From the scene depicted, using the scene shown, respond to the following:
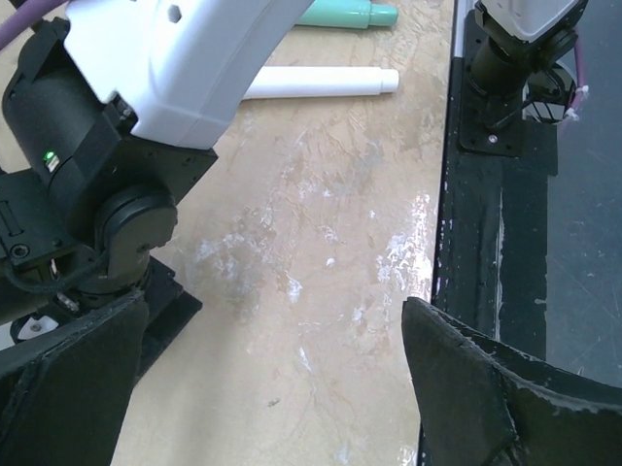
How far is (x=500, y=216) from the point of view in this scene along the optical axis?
45.6cm

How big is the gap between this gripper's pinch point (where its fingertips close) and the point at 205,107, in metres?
0.088

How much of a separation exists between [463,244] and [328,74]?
0.239 m

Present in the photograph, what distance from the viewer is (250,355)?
0.408 m

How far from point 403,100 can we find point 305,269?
0.238 metres

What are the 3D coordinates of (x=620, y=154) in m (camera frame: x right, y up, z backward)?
(0.354, 0.089, -0.485)

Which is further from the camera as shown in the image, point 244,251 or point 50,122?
point 244,251

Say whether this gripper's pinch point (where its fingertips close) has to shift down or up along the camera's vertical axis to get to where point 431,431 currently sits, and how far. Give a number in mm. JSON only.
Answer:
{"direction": "down", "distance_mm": 30}

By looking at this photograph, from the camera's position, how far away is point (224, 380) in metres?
0.400

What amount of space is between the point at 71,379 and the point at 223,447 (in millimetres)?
335

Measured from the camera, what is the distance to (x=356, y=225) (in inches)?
17.85

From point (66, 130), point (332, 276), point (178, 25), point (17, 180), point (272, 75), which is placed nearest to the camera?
point (178, 25)

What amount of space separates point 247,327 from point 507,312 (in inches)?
10.35

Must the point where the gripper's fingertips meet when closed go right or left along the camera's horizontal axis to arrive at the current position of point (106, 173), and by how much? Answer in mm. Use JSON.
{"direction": "left", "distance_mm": 71}

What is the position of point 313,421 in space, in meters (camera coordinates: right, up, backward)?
(0.002, -0.179, -0.393)

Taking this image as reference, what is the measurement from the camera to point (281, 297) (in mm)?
426

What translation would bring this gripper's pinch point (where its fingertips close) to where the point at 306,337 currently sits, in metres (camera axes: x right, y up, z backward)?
(0.008, -0.079, -0.269)

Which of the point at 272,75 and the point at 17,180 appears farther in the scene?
the point at 272,75

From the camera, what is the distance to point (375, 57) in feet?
1.704

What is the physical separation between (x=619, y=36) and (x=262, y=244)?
519mm

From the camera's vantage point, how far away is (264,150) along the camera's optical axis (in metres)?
0.474

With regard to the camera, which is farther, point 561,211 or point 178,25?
point 561,211

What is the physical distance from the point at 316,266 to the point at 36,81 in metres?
0.308

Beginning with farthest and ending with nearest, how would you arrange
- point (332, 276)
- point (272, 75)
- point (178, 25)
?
point (272, 75) > point (332, 276) > point (178, 25)

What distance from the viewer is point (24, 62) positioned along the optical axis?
17.7cm

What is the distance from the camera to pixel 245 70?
0.173 m

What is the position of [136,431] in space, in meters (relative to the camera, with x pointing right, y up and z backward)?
(-0.164, -0.187, -0.383)
